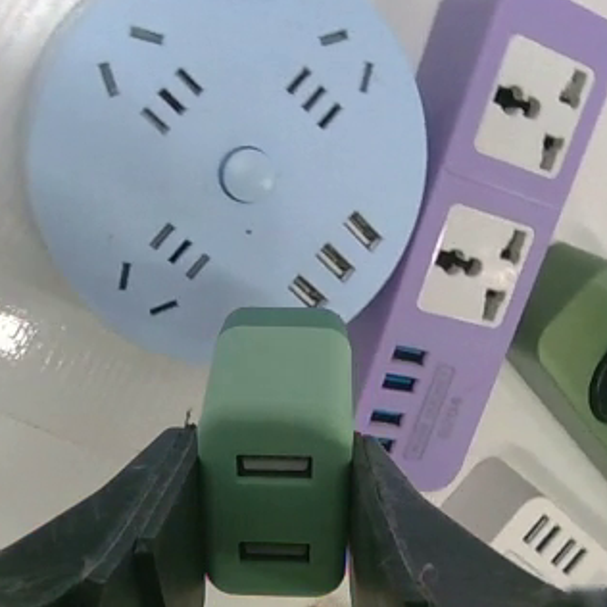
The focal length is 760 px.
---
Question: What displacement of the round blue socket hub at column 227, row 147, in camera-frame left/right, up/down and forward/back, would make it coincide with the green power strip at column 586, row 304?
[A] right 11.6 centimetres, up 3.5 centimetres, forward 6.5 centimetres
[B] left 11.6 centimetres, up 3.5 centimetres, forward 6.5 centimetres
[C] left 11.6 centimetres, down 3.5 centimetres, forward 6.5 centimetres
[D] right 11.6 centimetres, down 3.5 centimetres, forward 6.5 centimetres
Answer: D

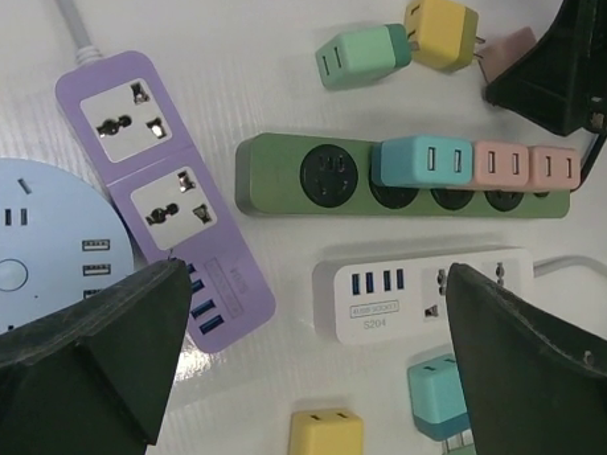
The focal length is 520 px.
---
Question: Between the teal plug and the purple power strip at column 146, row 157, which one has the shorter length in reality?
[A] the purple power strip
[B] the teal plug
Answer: B

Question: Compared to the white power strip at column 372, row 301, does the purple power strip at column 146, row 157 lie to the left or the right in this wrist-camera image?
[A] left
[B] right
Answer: A

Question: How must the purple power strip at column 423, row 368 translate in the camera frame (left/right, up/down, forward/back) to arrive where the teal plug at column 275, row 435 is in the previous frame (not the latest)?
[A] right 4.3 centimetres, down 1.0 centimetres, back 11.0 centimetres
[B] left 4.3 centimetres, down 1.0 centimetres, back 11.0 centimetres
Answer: B

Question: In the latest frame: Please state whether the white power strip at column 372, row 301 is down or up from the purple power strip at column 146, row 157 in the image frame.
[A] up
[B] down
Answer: B

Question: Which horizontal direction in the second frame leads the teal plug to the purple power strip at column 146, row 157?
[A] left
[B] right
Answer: A

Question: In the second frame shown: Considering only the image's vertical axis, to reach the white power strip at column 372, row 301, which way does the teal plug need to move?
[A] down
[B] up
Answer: A

